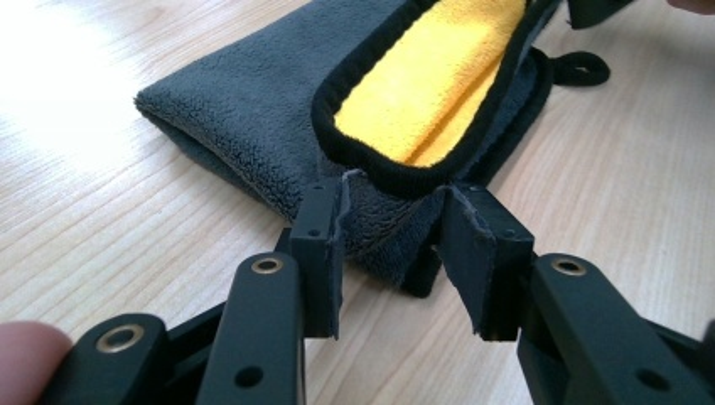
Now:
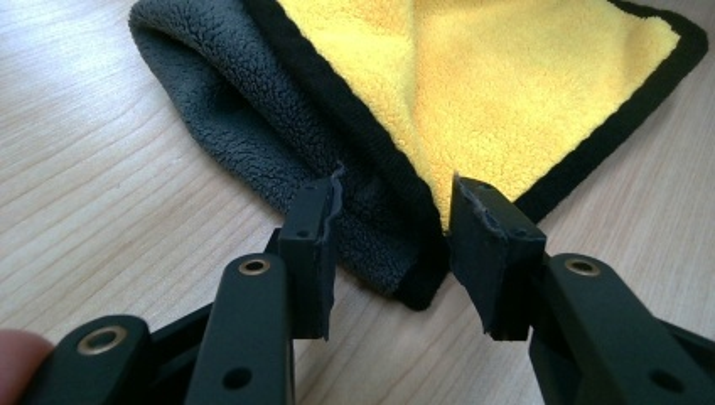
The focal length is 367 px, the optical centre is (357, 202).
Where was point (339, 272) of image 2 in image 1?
[348, 271]
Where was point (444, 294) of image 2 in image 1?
[436, 289]
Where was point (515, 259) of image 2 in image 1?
on the gripper
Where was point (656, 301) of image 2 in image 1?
hidden
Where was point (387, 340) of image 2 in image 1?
[393, 327]
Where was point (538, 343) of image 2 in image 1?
on the gripper
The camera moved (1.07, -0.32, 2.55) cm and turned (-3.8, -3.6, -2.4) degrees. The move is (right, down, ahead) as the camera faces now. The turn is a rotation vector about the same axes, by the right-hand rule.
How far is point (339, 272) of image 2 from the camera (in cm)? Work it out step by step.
In image 1: (348, 271)
Lens distortion: small
With the camera's turn undone = (348, 271) rotated by (3.8, 3.6, 2.4) degrees = (369, 246)
Parallax in x = 369 − 339 = 30 px
Pixels from centre = 369 − 357 = 12 px
Depth = (focal length × move right − pixels from centre × move ahead) / parallax = (367 × 1.07 − 12 × 2.55) / 30 = (392.69 − 30.6) / 30 = 362.09 / 30 = 12.1 cm
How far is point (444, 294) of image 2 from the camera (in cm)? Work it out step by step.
In image 1: (436, 289)
Lens distortion: small
With the camera's turn undone = (436, 289) rotated by (3.8, 3.6, 2.4) degrees = (456, 268)
Parallax in y = 268 − 294 = -26 px
Pixels from centre = 268 − 202 = 66 px
Depth = (focal length × move down − pixels from centre × move ahead) / parallax = (367 × (-0.32) − 66 × 2.55) / (-26) = (-117.44 − 168.3) / (-26) = -285.74 / (-26) = 11.0 cm
